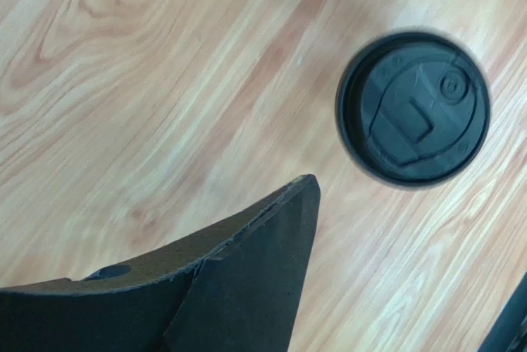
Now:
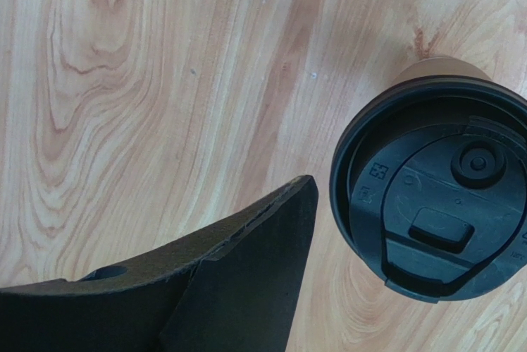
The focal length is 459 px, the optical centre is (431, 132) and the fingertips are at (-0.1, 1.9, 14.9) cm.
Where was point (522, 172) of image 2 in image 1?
[474, 99]
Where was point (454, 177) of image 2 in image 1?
[435, 89]
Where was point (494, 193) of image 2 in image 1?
[454, 110]
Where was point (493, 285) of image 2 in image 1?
[429, 173]
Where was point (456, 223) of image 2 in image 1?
[423, 120]
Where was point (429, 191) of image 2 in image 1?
[418, 90]
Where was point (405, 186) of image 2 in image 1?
[407, 80]
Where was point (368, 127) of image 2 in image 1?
[371, 53]
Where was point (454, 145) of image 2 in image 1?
[441, 65]
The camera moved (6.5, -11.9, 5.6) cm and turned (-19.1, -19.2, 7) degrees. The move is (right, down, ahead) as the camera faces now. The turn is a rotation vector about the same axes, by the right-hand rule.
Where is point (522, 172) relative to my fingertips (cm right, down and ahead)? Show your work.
Match in image 1: (474, 99)
Lens distortion: small
Without the rotation = (474, 99) rotated by (19.1, 19.2, -7) degrees = (638, -95)
Shift in y = -95 - 172 = -267 px
Pixels from centre = -95 - 132 = -227 px
Depth = (focal length * move down - pixels from centre * move ahead) / shift = (459 * (-11.9) - (-227) * 5.6) / (-267) = (-5462.1 - (-1271.2)) / (-267) = -4190.9 / (-267) = 15.7 cm
Right of the camera = (x - centre x) * depth / focal length = (522 - 431) * 15.7 / 459 = 3.1 cm
Down from the camera = (y - centre y) * depth / focal length = (172 - 132) * 15.7 / 459 = 1.4 cm
Offset = (right, down, depth) - fingertips = (3.1, 1.4, 15.7) - (-0.1, 1.9, 14.9) = (3.2, -0.5, 0.8) cm
Between the fingers? maybe
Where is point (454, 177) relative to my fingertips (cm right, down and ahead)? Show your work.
Match in image 1: (435, 89)
Lens distortion: small
Without the rotation = (435, 89) rotated by (19.1, 19.2, -7) degrees = (588, -97)
Shift in y = -97 - 177 = -274 px
Pixels from centre = -97 - 132 = -229 px
Depth = (focal length * move down - pixels from centre * move ahead) / shift = (459 * (-11.9) - (-229) * 5.6) / (-274) = (-5462.1 - (-1282.4)) / (-274) = -4179.7 / (-274) = 15.3 cm
Right of the camera = (x - centre x) * depth / focal length = (454 - 431) * 15.3 / 459 = 0.8 cm
Down from the camera = (y - centre y) * depth / focal length = (177 - 132) * 15.3 / 459 = 1.5 cm
Offset = (right, down, depth) - fingertips = (0.8, 1.5, 15.3) - (-0.1, 1.9, 14.9) = (0.9, -0.4, 0.4) cm
Between the fingers? maybe
